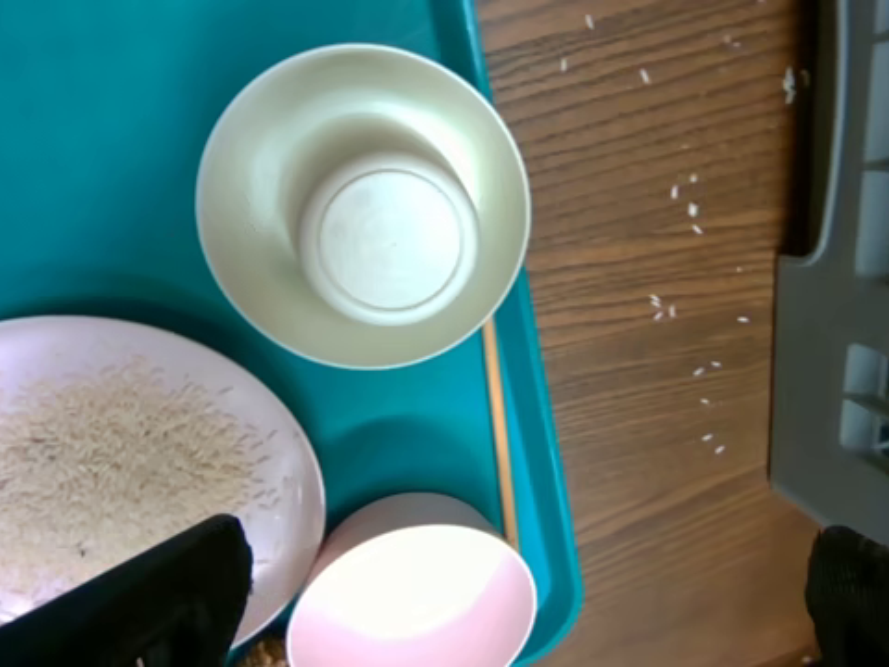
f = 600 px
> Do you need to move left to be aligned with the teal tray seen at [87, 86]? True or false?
true
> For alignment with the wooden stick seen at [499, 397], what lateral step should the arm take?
Roughly 1.6 cm left.
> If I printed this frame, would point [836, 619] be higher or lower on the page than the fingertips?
Point [836, 619] is lower in the frame.
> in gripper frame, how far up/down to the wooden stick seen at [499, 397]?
Shift 9.2 cm down.
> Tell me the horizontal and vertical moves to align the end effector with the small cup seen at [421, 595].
Move 6.1 cm left and 20.9 cm down.
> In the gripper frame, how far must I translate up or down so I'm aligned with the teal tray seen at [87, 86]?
Move 5.8 cm up.
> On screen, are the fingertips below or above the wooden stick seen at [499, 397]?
In the image, the fingertips are below the wooden stick seen at [499, 397].
